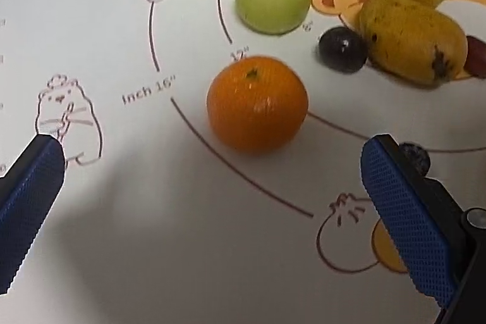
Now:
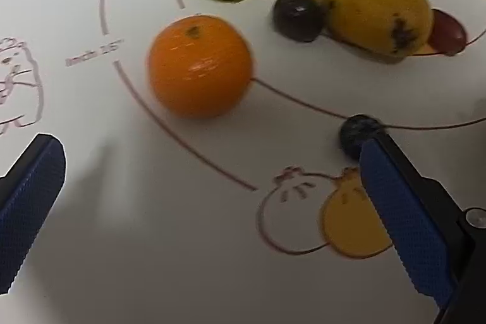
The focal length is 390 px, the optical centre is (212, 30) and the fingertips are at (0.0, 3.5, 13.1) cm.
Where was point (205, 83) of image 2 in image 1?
[265, 120]
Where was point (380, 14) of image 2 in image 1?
[420, 46]
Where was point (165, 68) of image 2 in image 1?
[228, 109]
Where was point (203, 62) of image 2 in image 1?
[263, 103]
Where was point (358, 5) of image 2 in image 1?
[399, 38]
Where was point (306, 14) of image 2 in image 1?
[351, 48]
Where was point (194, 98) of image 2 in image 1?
[255, 134]
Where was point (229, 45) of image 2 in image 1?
[284, 83]
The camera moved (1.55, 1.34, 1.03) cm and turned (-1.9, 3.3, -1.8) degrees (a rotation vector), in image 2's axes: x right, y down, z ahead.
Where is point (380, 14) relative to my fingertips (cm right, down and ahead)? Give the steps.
In image 1: (420, 46)
Lens distortion: too large to triangulate
Depth ~ 17.5 cm
Right of the camera ~ 8.1 cm
Down from the camera ~ -0.8 cm
From the fingertips = (right, down, depth) - fingertips = (8.1, -0.8, 17.5) - (0.0, 3.5, 13.1) = (8.1, -4.3, 4.4) cm
Between the fingers? no
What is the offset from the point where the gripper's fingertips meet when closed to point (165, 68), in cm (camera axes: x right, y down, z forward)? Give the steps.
In image 1: (228, 109)
Lens distortion: small
With the camera's turn undone = (228, 109) rotated by (1.9, -3.3, 1.8) degrees = (203, 96)
Parallax in x = 203 - 165 = 38 px
Pixels from centre = 203 - 212 = -9 px
Depth = (focal length * move right - pixels from centre * move ahead) / parallax = (390 * 1.55 - (-9) * 1.03) / 38 = (604.5 - (-9.27)) / 38 = 613.77 / 38 = 16.2 cm
Right of the camera = (x - centre x) * depth / focal length = (165 - 212) * 16.2 / 390 = -2.0 cm
Down from the camera = (y - centre y) * depth / focal length = (68 - 30) * 16.2 / 390 = 1.6 cm
From the fingertips = (right, down, depth) - fingertips = (-2.0, 1.6, 16.2) - (0.0, 3.5, 13.1) = (-2.0, -1.9, 3.1) cm
Between the fingers? no
